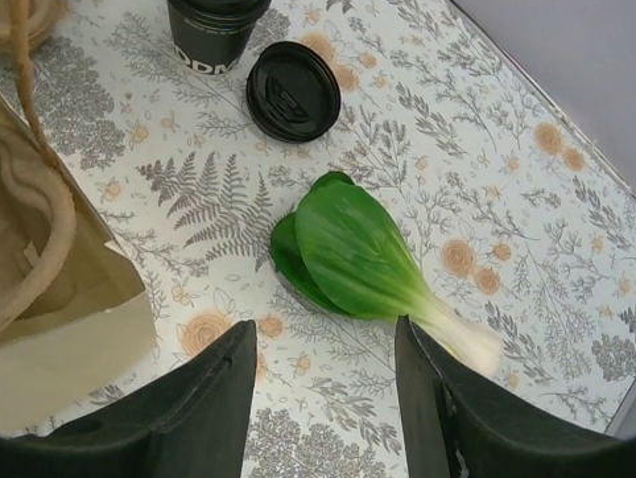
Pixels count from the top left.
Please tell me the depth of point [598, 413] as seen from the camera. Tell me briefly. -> From the lens, point [598, 413] is about 53.7 centimetres away.
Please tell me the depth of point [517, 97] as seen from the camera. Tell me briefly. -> From the lens, point [517, 97] is about 61.6 centimetres away.
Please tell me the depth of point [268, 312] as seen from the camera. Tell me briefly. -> From the lens, point [268, 312] is about 46.9 centimetres away.
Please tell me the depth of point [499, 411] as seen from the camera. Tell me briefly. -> From the lens, point [499, 411] is about 8.1 centimetres away.
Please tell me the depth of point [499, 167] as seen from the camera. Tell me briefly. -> From the lens, point [499, 167] is about 58.2 centimetres away.
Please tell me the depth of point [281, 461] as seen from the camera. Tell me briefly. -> From the lens, point [281, 461] is about 43.9 centimetres away.
